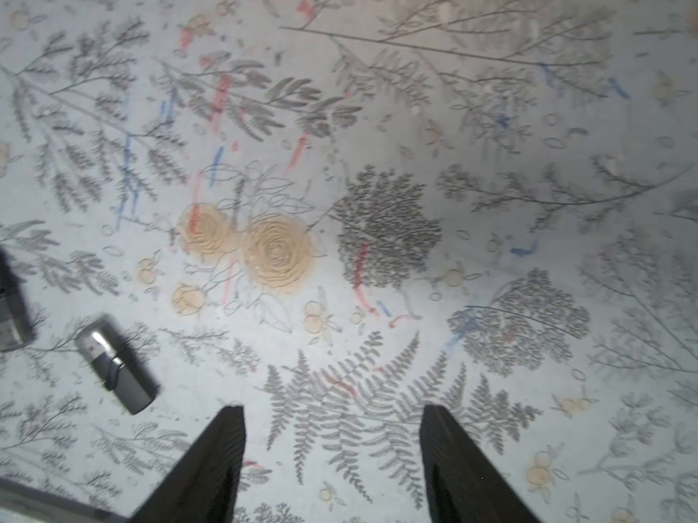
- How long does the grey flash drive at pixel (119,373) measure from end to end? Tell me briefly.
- Best guess, 5.4 centimetres.
